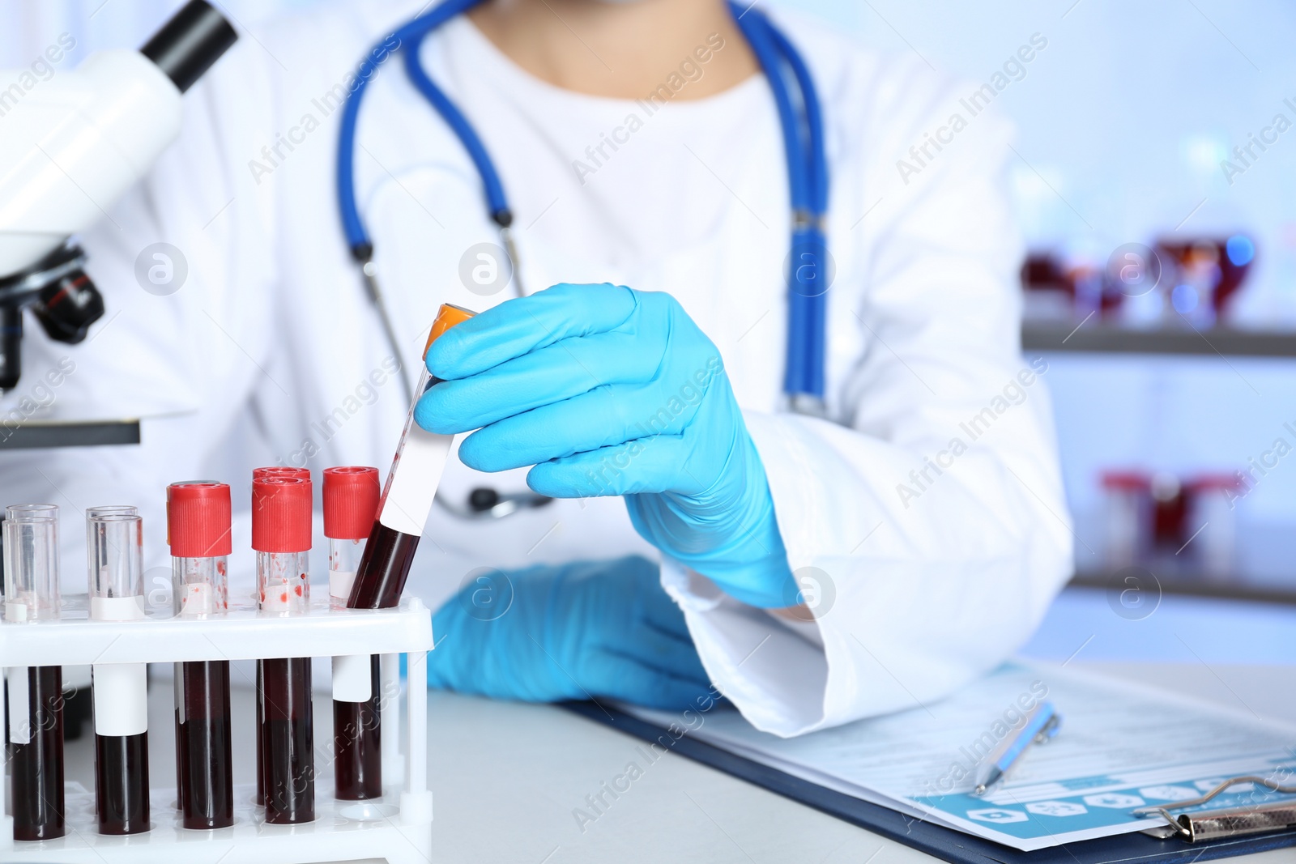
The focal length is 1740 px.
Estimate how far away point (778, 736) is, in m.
0.787
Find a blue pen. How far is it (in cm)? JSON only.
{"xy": [1019, 745], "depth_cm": 74.5}
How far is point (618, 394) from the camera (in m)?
0.691
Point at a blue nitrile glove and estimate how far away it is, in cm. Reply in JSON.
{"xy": [617, 423], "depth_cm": 68.9}
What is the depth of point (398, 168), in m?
1.054
